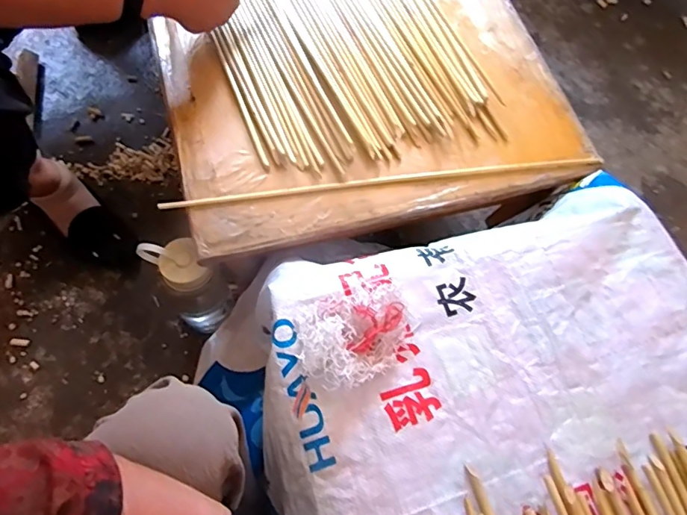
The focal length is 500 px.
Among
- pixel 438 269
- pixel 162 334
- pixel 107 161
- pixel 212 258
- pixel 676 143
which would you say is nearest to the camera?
pixel 438 269

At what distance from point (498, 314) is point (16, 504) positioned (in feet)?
1.372

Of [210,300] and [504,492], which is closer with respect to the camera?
[504,492]

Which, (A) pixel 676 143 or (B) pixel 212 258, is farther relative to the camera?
(A) pixel 676 143

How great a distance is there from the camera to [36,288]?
779 mm

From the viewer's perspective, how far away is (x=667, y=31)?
3.552ft

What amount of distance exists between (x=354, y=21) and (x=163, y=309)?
1.715 feet

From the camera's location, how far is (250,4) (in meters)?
0.710

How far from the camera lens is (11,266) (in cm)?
78.6

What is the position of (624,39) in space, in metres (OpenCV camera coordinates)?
(0.606, -0.471, 1.075)

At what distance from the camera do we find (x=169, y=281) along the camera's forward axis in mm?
633

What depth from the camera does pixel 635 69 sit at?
104.8 cm

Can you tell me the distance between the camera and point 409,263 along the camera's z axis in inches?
20.80

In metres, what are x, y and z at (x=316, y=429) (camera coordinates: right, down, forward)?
(-0.024, 0.155, 0.450)

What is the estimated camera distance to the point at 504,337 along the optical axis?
1.631 feet

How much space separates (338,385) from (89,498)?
0.736 feet

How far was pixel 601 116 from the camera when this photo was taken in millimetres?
984

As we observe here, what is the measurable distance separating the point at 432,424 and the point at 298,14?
590mm

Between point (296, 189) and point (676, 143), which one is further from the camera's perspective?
point (676, 143)

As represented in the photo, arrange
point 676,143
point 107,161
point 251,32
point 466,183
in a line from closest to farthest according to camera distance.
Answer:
1. point 466,183
2. point 251,32
3. point 107,161
4. point 676,143

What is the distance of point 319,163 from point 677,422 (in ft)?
1.546

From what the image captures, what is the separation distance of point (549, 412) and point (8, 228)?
2.732 ft

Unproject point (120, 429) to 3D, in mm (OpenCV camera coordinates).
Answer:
(-149, 115, 332)
